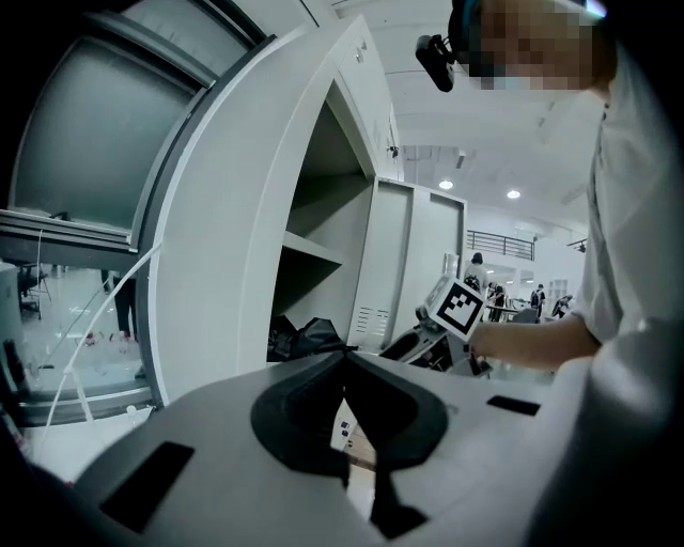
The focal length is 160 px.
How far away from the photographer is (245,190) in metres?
0.10

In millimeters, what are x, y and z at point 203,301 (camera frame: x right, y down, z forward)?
(-114, 24, 108)

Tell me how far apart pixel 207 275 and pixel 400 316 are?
1.185ft

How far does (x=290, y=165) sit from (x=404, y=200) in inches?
12.79

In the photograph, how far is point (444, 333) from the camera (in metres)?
0.18

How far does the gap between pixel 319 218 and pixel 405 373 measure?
16.85 inches

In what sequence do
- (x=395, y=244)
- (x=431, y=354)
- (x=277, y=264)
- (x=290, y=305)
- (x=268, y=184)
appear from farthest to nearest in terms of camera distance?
(x=290, y=305) > (x=395, y=244) > (x=431, y=354) > (x=277, y=264) > (x=268, y=184)

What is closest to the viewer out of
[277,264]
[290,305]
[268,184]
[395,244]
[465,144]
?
[268,184]

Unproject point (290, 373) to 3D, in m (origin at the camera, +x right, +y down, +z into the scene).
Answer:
(-0.026, 0.051, 0.072)

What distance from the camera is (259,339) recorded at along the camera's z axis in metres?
0.12

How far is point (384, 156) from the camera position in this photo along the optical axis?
407mm

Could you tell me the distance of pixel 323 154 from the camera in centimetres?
31.9

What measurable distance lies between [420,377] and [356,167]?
429mm

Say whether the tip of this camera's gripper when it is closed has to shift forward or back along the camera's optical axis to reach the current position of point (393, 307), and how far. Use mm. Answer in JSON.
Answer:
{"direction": "forward", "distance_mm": 252}

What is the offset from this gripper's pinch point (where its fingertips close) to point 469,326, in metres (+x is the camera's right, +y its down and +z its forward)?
(0.157, 0.016, 0.062)

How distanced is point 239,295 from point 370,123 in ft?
1.32

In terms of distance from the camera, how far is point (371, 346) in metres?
0.36

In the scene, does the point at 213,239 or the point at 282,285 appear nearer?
the point at 213,239

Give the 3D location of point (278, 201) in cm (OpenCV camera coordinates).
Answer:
(-5.0, -5.6, 11.6)

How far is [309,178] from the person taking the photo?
1.494ft

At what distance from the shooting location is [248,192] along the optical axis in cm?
10.3

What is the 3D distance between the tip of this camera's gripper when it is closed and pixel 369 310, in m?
0.27

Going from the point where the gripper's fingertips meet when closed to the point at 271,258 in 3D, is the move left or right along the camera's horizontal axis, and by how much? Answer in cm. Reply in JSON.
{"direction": "left", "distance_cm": 6.4}

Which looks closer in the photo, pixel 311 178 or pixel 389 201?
pixel 389 201

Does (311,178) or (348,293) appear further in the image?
(311,178)

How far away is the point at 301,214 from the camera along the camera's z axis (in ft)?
1.51

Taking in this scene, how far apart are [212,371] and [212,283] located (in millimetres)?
78
